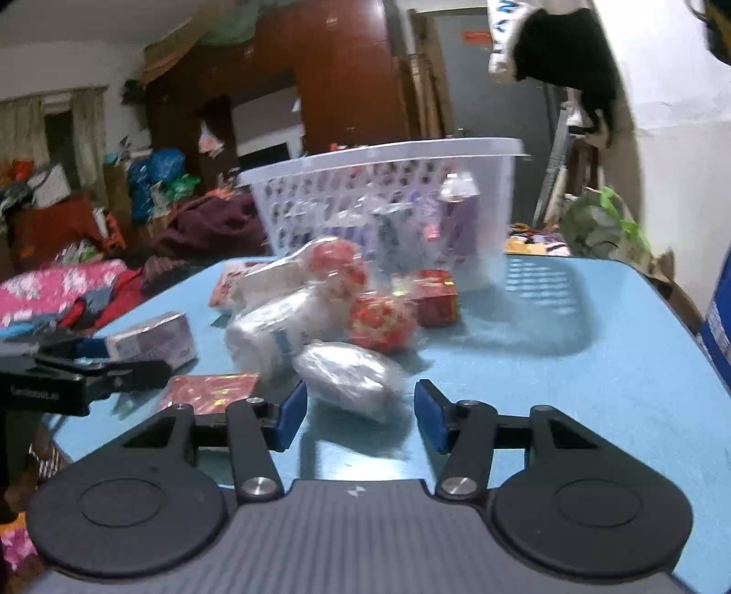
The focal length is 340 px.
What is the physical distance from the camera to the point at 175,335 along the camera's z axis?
0.224 metres

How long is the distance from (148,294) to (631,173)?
1714mm

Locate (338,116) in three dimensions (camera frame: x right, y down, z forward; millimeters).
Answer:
(-180, -1421, 2274)

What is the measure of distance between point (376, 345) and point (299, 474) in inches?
3.56

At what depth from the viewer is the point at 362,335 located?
0.663ft

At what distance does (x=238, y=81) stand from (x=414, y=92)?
1.529 m

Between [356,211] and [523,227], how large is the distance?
1595 millimetres

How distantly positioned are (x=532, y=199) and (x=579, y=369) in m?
2.623

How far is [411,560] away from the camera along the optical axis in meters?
0.040

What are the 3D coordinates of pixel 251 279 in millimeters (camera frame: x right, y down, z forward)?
(-72, -17, 214)

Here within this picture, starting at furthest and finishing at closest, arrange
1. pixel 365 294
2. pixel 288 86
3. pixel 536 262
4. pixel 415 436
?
pixel 288 86 → pixel 536 262 → pixel 365 294 → pixel 415 436

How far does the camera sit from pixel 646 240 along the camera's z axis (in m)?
0.785

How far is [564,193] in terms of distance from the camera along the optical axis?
1449 millimetres

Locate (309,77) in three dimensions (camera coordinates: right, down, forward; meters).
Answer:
(-0.413, -1.766, 2.194)

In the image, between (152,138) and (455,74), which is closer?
(455,74)

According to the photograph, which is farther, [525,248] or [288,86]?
[288,86]

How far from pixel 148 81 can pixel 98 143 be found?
877mm

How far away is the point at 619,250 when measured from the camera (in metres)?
0.615

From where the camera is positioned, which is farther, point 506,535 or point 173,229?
point 173,229

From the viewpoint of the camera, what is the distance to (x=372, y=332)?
0.201 meters

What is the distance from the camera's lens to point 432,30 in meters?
2.058

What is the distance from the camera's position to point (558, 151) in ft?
4.897

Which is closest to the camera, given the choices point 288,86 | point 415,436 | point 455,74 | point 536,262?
point 415,436
